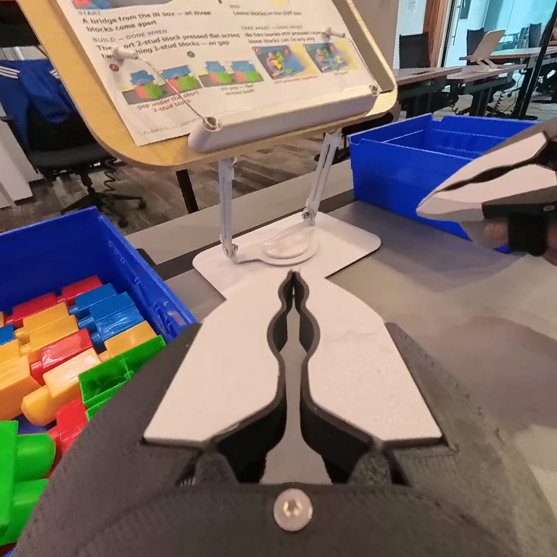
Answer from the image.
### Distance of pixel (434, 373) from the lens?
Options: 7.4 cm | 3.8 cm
7.4 cm

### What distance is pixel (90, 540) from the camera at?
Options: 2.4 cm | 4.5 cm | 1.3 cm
4.5 cm

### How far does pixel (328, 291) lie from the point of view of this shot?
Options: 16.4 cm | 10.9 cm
10.9 cm

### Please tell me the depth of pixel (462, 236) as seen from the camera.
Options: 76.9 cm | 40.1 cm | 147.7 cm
40.1 cm

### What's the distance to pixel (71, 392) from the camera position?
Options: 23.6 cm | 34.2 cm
23.6 cm

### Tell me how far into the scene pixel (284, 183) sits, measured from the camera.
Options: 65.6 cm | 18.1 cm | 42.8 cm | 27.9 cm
65.6 cm

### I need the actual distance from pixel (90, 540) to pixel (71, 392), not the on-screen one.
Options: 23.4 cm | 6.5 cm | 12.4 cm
23.4 cm

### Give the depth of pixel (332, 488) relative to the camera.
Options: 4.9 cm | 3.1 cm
4.9 cm

